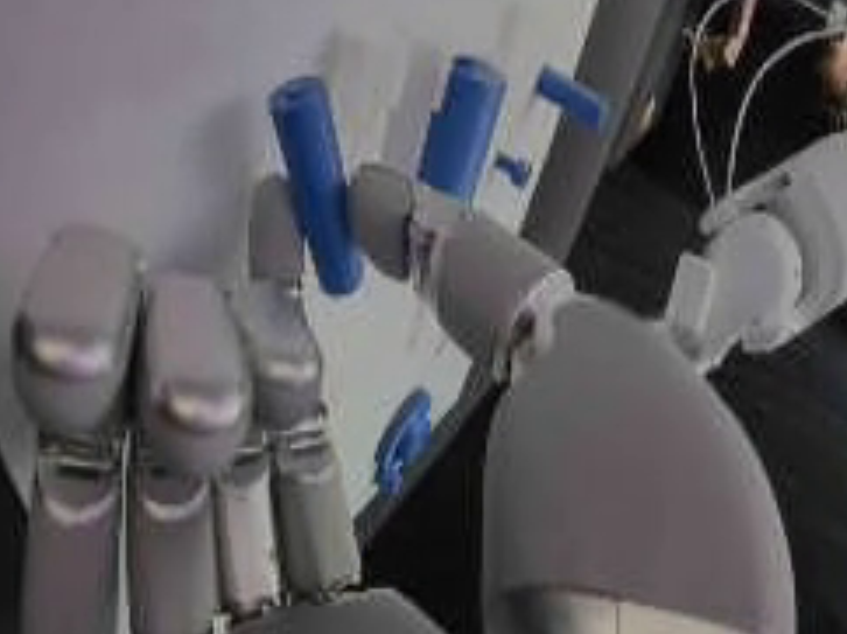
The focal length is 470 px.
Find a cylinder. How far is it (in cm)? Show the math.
Location: (460, 120)
Opposite edges: (430, 120), (495, 136)
Apparent size = sqrt((495 - 430)^2 + (136 - 120)^2) = 67 px
Actual size: about 2.4 cm
Depth = focal length * actual size / apparent size = 470 * 2.4 / 67 = 16.8 cm
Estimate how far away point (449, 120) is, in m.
0.16
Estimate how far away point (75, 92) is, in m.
0.08
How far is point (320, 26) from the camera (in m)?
0.12
